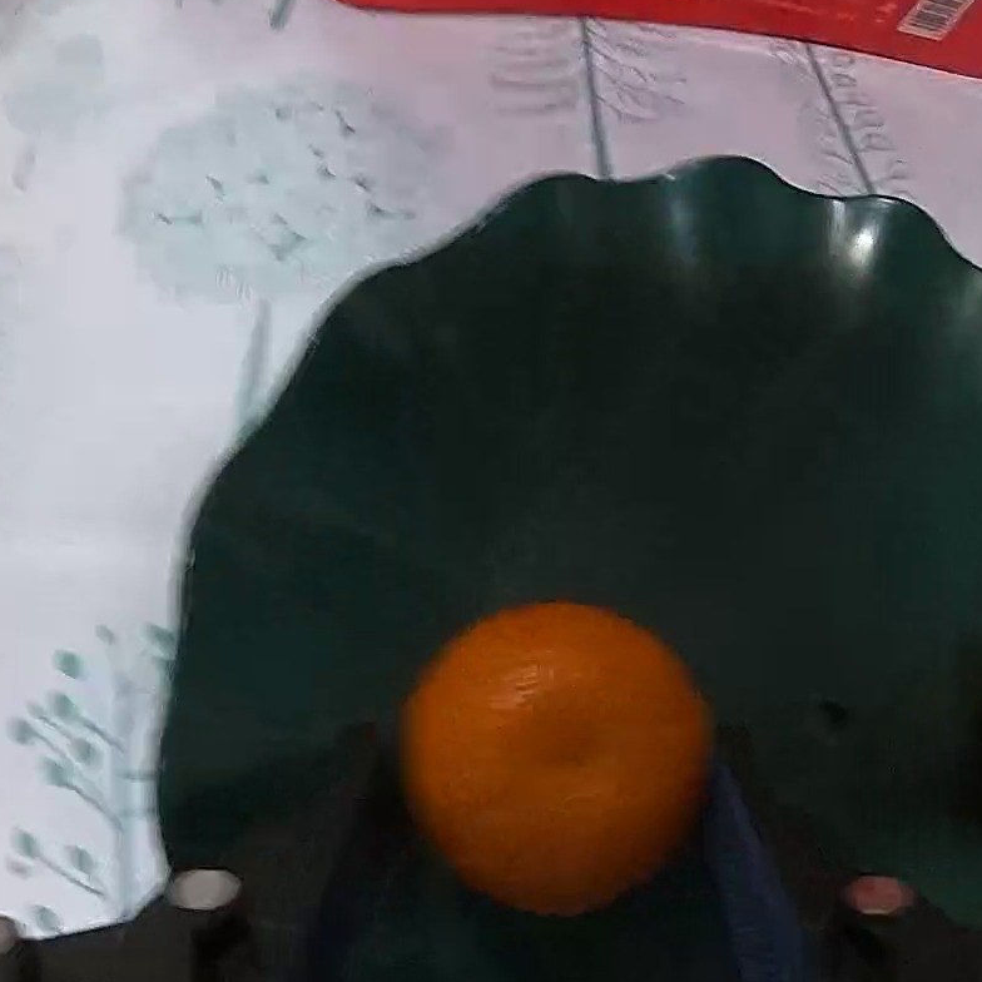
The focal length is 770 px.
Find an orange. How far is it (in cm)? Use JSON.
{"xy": [553, 729], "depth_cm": 9.8}
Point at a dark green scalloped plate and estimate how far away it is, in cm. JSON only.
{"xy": [727, 406], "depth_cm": 15.6}
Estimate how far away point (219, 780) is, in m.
0.108
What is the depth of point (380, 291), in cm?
13.3
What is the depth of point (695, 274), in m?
0.156
